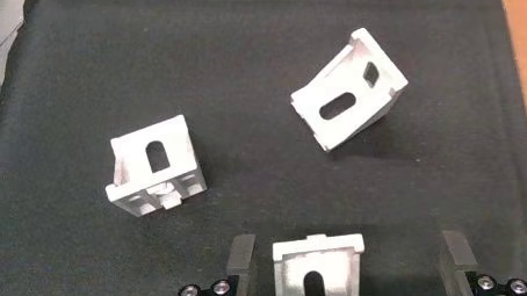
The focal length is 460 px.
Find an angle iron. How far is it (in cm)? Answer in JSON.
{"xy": [317, 293], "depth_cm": 19.2}
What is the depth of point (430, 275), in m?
0.212
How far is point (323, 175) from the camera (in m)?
0.226
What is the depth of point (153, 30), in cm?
24.9
